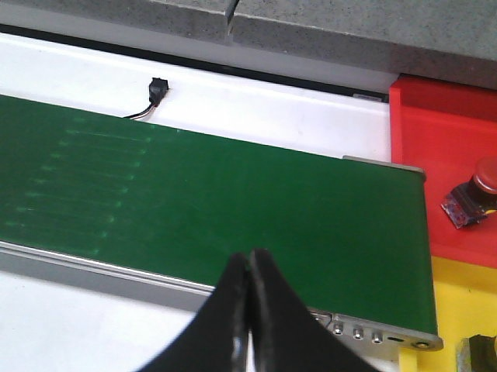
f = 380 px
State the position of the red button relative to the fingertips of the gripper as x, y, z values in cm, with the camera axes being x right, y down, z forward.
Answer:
(21.7, -3.3, 23.8)
